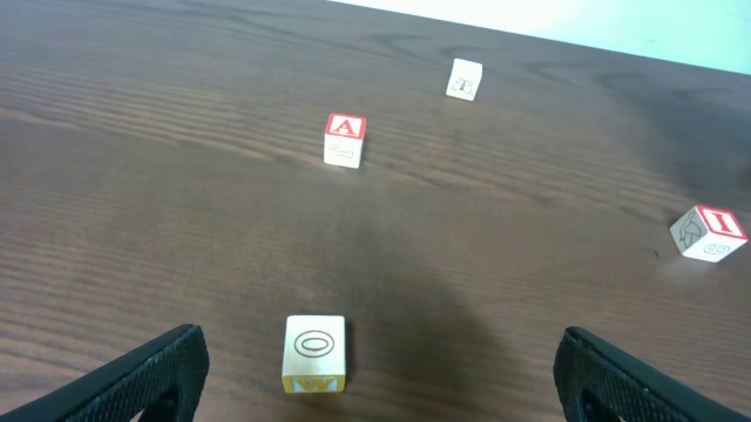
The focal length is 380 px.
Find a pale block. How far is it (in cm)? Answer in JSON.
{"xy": [345, 128], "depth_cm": 29.8}
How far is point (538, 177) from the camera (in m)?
0.340
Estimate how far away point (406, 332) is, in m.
0.229
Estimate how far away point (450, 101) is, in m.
0.404
